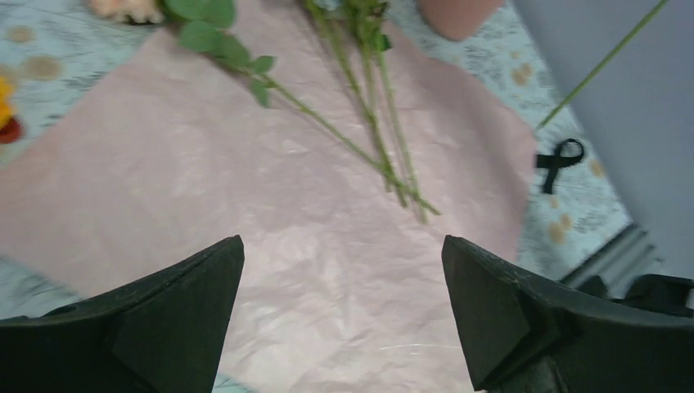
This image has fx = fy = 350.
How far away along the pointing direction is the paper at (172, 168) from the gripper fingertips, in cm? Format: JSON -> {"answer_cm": 17}
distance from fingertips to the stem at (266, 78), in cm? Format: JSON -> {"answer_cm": 31}
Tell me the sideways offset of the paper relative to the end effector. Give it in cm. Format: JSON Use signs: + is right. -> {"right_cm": -18}
